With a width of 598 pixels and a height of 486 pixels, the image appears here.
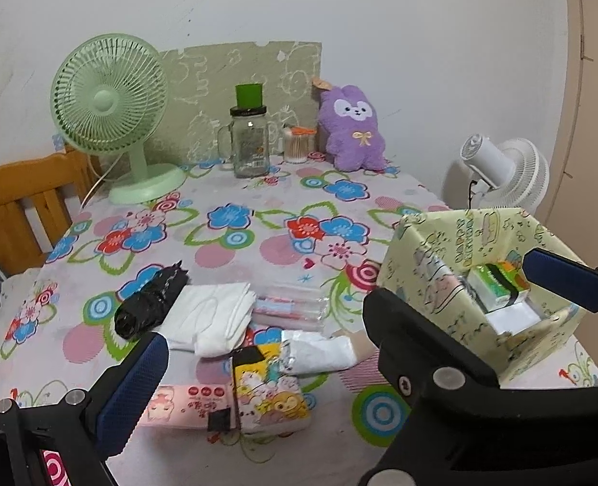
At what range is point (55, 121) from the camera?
341 mm

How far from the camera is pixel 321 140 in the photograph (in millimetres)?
705

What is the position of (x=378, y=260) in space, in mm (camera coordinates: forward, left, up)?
(359, -98, -22)

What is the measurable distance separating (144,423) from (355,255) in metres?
0.298

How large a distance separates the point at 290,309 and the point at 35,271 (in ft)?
1.870

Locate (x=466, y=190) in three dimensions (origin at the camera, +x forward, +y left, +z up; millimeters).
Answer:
(911, -587, 186)

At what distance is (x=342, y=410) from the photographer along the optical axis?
204 millimetres

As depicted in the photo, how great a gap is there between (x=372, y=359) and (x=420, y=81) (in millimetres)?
738

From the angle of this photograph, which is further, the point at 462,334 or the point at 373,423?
the point at 373,423

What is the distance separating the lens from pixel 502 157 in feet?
2.136

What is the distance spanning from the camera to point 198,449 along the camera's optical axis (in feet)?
0.562

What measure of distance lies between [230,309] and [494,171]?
30.44 inches

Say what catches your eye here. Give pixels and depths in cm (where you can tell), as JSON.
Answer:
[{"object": "white roll", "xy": [320, 350], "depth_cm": 21.8}, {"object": "clear packet", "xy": [291, 311]}, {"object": "folded white cloth", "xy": [214, 314], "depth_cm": 23.3}, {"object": "black bag", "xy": [152, 304], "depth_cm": 25.3}]

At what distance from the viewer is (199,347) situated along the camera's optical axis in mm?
212

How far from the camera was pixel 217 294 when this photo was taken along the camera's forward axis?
10.07 inches

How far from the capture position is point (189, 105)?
23.19 inches

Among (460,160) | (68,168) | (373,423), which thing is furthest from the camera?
(460,160)
